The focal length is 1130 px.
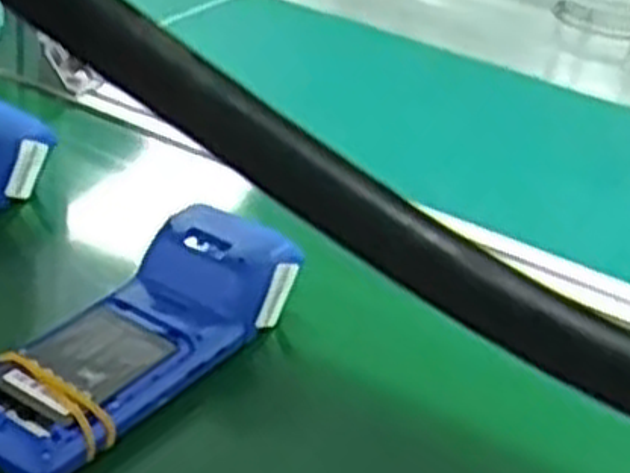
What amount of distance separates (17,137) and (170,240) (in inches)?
5.91

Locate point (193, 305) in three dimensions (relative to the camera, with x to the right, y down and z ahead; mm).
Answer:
(-69, 39, 634)

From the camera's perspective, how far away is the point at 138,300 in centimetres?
64.6

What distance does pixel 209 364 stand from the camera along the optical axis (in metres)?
0.623

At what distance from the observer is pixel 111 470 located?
0.551 meters

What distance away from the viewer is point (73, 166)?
100.8 centimetres

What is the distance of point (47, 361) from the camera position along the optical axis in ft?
1.939

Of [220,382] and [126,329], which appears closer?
[126,329]

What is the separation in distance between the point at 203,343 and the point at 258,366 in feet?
0.254

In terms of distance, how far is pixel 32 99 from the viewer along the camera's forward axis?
92.8 centimetres

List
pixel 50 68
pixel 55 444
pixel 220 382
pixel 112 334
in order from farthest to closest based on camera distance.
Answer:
pixel 50 68 → pixel 220 382 → pixel 112 334 → pixel 55 444

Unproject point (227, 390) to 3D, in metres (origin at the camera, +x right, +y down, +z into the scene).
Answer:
(-0.051, 0.091, 0.665)

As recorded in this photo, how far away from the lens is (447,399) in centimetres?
75.3

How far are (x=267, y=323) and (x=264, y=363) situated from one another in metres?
0.045

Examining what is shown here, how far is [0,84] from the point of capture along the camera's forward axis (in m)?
0.948

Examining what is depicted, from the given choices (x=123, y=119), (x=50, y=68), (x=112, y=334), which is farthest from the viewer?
(x=123, y=119)

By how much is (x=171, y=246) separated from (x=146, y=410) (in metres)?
0.114

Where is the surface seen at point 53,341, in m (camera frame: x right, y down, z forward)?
(-0.141, 0.057, 0.601)

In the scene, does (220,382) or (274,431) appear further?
(220,382)

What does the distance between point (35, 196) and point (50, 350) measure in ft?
0.660

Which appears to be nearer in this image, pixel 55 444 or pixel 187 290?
pixel 55 444

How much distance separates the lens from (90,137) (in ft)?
3.228

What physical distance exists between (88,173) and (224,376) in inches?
16.19
